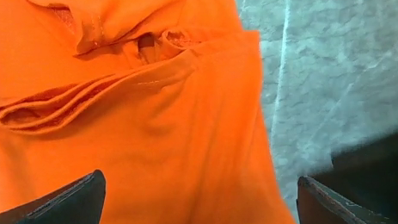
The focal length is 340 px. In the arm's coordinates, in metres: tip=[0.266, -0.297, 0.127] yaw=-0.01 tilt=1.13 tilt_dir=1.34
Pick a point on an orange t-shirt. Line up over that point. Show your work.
Orange t-shirt: at (155, 132)
Going straight down, the gripper lands at: (148, 191)
Error right in the picture ~ 0.002 m
Error up in the picture ~ 0.041 m
Picture right, in the arm's axes = (cos(yaw), sin(yaw)) = (cos(-0.01), sin(-0.01)) = (1.000, -0.010)
Picture up, in the arm's axes = (-sin(yaw), cos(yaw)) = (0.010, 1.000)
Move = error right * picture right + error up * picture up = 0.002 * (1.000, -0.010) + 0.041 * (0.010, 1.000) = (0.002, 0.041) m
Target = tip + move = (0.266, -0.297) + (0.002, 0.041) = (0.268, -0.256) m
Length of the move = sqrt(0.002**2 + 0.041**2) = 0.041 m
Lined up before moving (within 0.02 m)? 0.041 >= 0.02, so no
